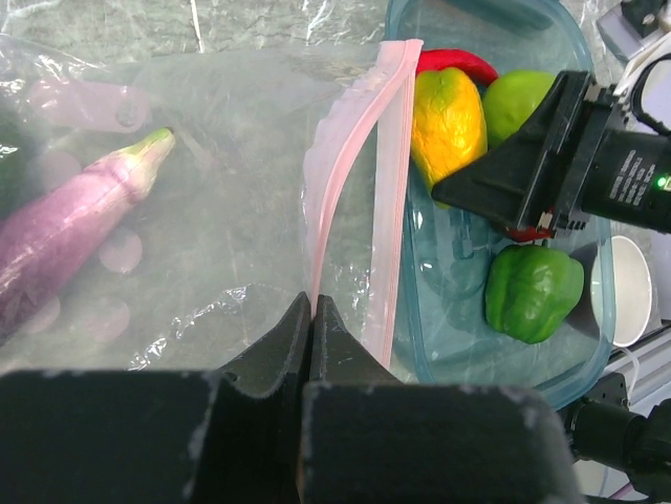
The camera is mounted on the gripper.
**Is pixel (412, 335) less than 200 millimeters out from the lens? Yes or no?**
no

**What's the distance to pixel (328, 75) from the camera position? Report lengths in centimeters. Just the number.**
34.5

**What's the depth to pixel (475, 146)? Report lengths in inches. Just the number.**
12.1

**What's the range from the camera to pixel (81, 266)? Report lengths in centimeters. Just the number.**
25.6

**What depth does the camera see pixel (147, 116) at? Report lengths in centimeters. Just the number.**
27.8

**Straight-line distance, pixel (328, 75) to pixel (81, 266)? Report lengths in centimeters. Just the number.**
23.8

